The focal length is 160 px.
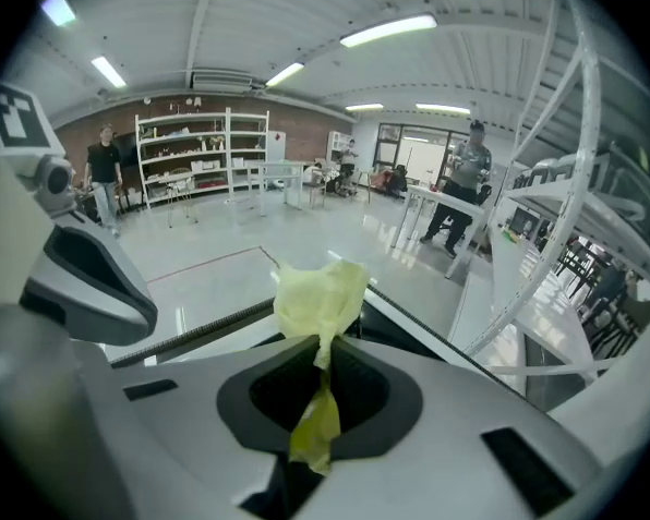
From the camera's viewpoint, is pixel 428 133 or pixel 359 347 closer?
pixel 359 347

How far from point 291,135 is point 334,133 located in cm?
150.8

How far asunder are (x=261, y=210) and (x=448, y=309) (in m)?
2.631

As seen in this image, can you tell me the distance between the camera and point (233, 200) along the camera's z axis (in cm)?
291.0

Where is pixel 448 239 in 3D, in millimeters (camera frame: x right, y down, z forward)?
(1745, -288, 1979)

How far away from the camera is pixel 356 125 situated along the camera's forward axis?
4817 mm

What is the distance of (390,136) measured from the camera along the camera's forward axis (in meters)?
4.293

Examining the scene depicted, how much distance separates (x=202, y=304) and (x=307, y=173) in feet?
11.359

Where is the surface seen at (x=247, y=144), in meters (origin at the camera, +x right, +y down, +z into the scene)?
(-1.950, -2.869, 3.358)

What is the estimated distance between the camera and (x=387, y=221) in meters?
2.717

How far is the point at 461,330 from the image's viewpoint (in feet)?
2.507

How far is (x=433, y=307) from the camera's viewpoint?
1143 mm

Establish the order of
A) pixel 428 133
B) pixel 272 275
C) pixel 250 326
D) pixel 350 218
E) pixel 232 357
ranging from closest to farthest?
1. pixel 232 357
2. pixel 250 326
3. pixel 272 275
4. pixel 350 218
5. pixel 428 133

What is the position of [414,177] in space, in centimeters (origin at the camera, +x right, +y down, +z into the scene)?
(273.0, -251.7, 429.0)

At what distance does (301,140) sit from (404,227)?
3.977 metres

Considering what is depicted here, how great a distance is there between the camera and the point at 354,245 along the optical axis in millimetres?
1888

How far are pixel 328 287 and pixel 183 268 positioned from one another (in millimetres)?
1705

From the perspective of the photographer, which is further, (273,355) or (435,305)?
(435,305)

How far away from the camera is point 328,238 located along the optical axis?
1983 mm

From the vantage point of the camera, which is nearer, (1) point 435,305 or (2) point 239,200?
(1) point 435,305

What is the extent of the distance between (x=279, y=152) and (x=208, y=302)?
4.203m

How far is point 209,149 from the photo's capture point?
109.98 inches

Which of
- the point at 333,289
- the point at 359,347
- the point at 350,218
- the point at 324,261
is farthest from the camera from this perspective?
the point at 350,218
